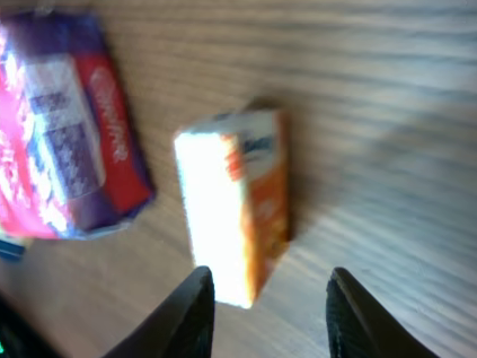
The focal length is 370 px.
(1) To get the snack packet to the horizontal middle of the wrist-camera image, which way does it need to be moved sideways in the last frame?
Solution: right
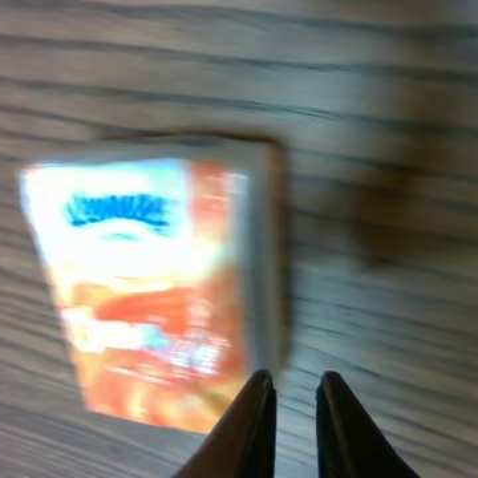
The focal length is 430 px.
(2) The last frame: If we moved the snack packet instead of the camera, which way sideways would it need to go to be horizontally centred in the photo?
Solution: right
